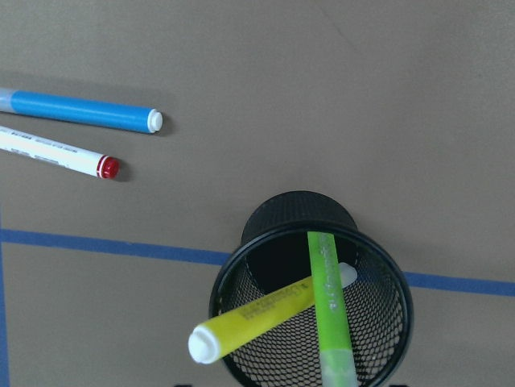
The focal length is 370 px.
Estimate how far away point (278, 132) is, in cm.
24.4
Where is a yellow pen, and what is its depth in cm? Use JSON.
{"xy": [220, 334], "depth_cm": 15.0}
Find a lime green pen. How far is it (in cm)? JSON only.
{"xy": [336, 359], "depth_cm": 16.7}
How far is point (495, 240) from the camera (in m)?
0.246
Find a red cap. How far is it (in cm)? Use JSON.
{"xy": [108, 168], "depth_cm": 24.4}
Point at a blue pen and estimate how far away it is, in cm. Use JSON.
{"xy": [137, 118], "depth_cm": 23.7}
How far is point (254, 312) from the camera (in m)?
0.169
